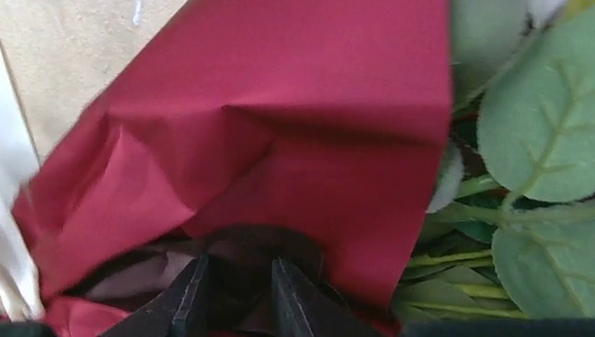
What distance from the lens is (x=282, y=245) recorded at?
0.394ft

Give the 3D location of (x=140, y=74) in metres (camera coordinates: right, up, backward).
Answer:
(-0.035, 0.021, -0.110)

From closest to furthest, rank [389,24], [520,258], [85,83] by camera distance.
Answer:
[389,24] < [520,258] < [85,83]

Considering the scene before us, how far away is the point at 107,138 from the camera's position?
0.389ft

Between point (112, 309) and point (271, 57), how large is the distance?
85 mm

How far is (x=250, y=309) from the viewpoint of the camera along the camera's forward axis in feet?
0.415

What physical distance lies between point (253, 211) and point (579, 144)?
66mm

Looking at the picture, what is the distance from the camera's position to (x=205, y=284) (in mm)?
126

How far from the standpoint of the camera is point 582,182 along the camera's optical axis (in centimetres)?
10.0

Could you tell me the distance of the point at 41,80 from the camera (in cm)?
18.5

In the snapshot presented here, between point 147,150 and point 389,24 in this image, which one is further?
point 147,150

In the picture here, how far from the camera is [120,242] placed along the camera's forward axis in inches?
4.83

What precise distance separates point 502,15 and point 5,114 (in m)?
0.177

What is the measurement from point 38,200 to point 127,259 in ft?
0.103

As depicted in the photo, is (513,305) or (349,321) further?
(513,305)

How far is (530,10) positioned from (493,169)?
32 millimetres

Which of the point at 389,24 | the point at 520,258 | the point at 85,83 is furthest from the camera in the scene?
the point at 85,83

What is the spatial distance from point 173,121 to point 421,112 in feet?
0.159

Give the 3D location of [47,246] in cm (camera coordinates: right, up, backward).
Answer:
(-7.1, -2.2, -14.0)

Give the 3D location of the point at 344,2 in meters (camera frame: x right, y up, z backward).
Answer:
(0.008, 0.030, -0.093)

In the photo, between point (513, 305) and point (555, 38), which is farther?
point (513, 305)

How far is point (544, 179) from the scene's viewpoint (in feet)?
0.339

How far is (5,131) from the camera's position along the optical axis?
0.188m
